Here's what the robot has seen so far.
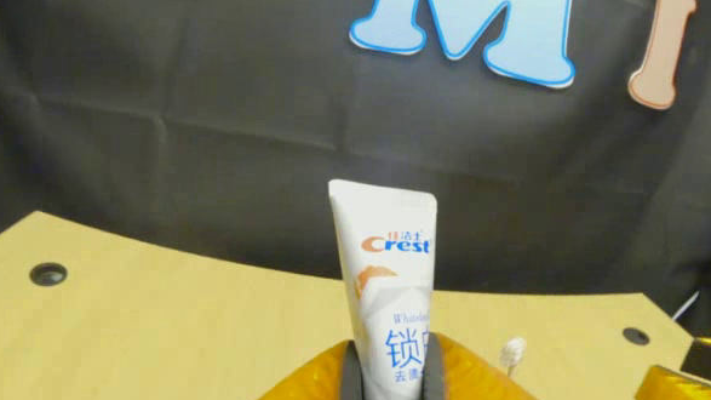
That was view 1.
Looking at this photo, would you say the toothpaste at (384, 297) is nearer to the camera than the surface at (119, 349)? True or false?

True.

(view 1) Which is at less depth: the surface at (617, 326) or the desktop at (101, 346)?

The desktop at (101, 346).

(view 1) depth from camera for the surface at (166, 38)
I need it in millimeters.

610 millimeters.

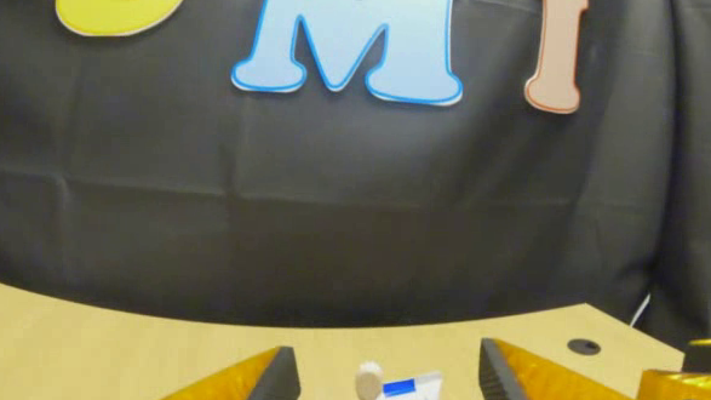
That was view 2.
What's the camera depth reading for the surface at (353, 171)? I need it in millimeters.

713 millimeters.

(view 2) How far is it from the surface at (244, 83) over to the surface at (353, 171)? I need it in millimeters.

273 millimeters.

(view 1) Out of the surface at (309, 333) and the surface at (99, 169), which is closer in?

The surface at (309, 333).

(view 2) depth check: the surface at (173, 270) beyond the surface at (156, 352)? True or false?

True.

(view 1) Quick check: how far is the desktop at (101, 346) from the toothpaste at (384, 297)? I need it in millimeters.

431 millimeters.

